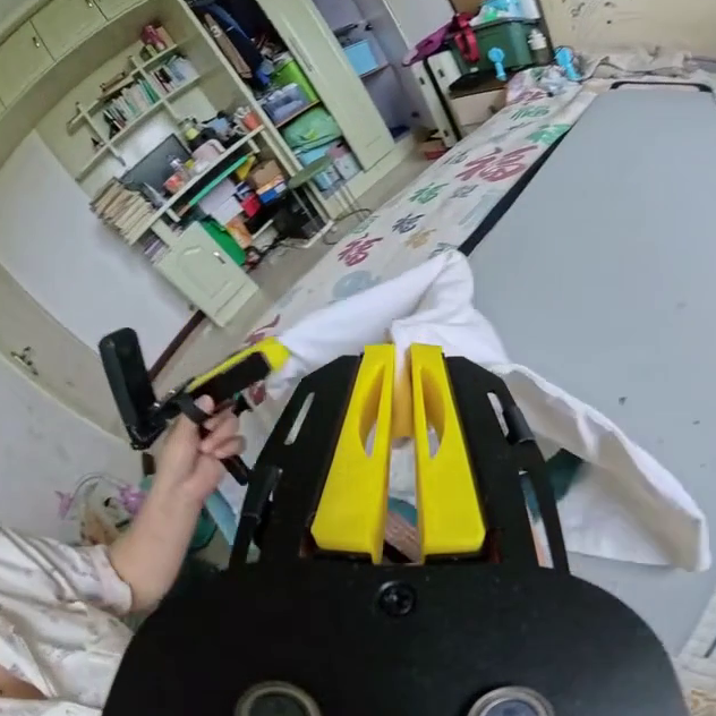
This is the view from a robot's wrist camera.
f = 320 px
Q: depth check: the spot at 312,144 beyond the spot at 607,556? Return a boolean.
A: true
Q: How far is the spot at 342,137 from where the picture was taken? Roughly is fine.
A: 3.4 m
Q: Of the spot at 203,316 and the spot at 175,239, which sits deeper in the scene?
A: the spot at 203,316
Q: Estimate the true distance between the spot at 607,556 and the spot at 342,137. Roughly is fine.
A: 4.4 m
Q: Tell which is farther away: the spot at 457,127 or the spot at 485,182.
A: the spot at 457,127
